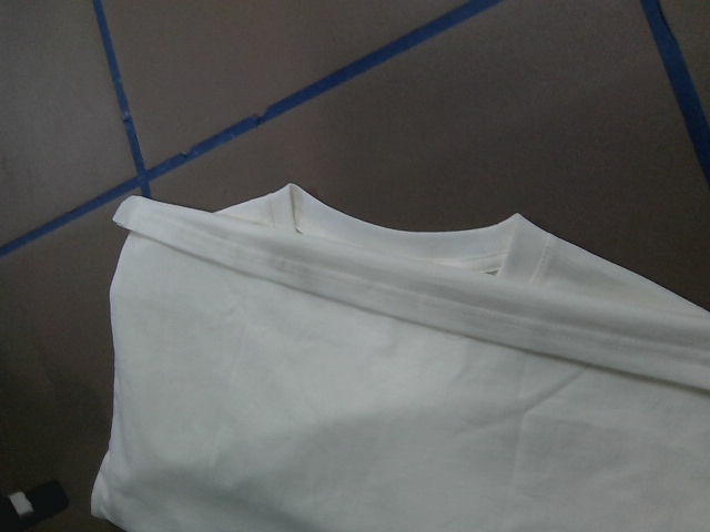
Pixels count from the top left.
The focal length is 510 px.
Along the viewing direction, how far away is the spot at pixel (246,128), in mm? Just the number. 398
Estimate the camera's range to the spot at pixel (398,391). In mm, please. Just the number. 349
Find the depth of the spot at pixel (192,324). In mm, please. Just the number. 417
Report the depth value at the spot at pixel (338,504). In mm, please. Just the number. 367
